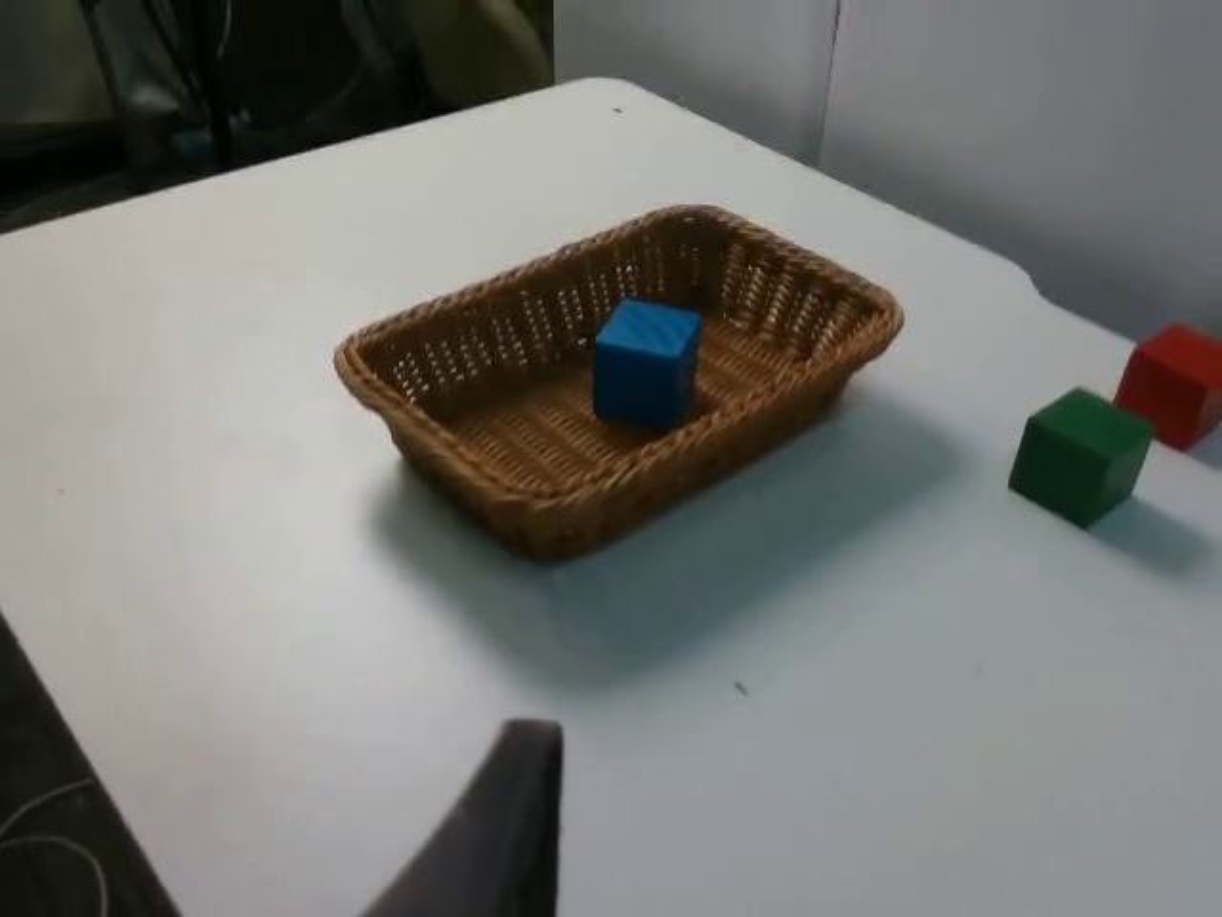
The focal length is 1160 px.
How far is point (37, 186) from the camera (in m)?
2.586
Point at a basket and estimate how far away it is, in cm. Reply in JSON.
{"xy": [478, 377], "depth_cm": 69.8}
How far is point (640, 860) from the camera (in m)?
0.466
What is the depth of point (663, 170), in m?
0.977
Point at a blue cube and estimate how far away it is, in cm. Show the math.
Pixel: (646, 344)
Edge pixels: (640, 425), (650, 303)
Size in the image = √((650 - 640)² + (425 - 303)²) = 122 px
Real size ≈ 7.1 cm
Distance = focal length × real size / size in the image = 1160 × 7.1 / 122 = 67.5 cm
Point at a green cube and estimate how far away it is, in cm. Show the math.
Pixel: (1079, 459)
Edge pixels: (1050, 511), (1108, 401)
Size in the image = √((1108 - 1050)² + (511 - 401)²) = 124 px
Real size ≈ 6.6 cm
Distance = focal length × real size / size in the image = 1160 × 6.6 / 124 = 61.7 cm
